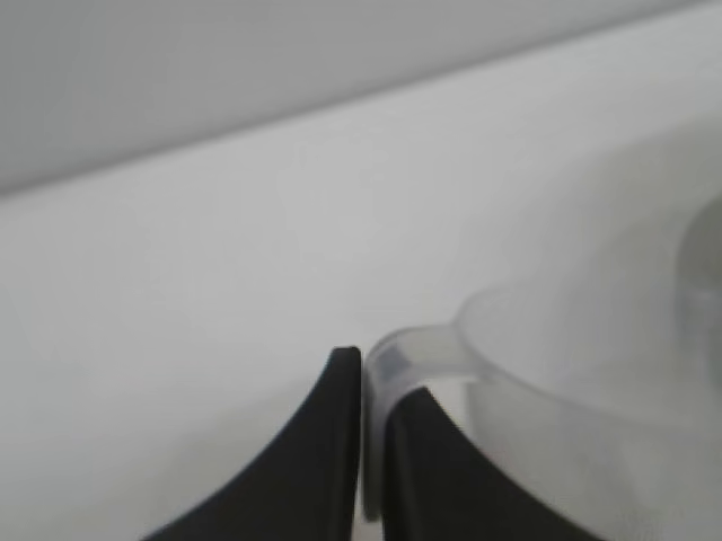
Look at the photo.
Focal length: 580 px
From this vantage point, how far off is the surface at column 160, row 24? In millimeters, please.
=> The surface at column 160, row 24 sits about 305 mm away.
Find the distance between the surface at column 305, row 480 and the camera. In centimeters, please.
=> Close to 7.3 cm.
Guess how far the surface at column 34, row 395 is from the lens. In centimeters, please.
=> I'd say 20.9 cm.
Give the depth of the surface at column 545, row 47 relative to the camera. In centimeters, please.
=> 39.1 cm from the camera.
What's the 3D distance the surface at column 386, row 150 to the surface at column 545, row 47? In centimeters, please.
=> 15.6 cm or so.
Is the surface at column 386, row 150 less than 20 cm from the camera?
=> nope
